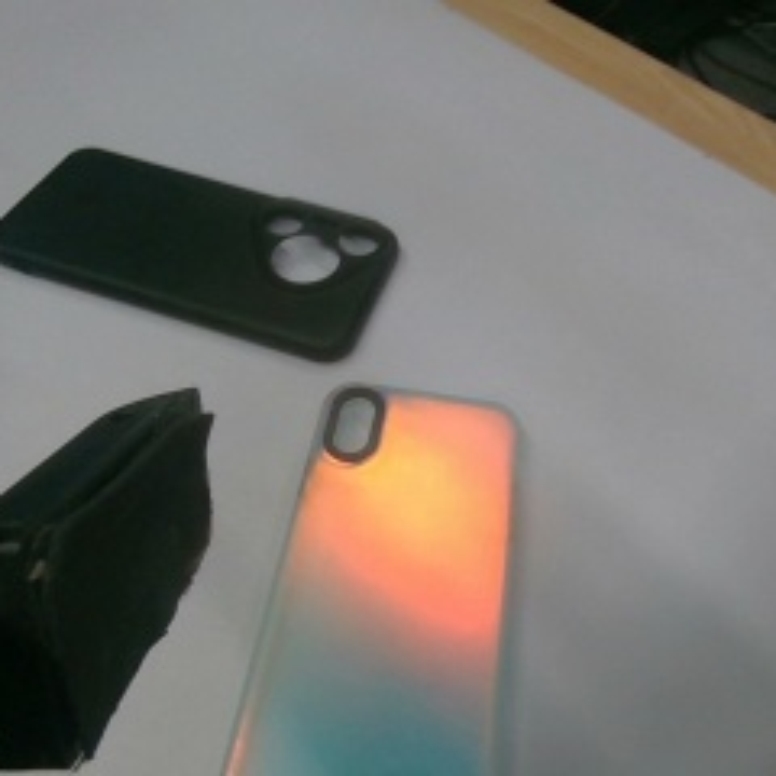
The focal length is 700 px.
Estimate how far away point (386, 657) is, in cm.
21.6
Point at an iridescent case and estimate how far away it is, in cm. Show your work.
Position in the image: (399, 599)
Edge pixels: (278, 580), (507, 599)
Size in the image = √((507 − 278)² + (599 − 580)²) = 230 px
True size ≈ 7.4 cm
Depth = focal length × true size / size in the image = 700 × 7.4 / 230 = 22.5 cm
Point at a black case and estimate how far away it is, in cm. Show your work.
Position in the image: (192, 240)
Edge pixels: (27, 196), (374, 300)
Size in the image = √((374 − 27)² + (300 − 196)²) = 362 px
True size ≈ 16.2 cm
Depth = focal length × true size / size in the image = 700 × 16.2 / 362 = 31.3 cm
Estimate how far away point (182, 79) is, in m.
0.384
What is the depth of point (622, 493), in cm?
25.7
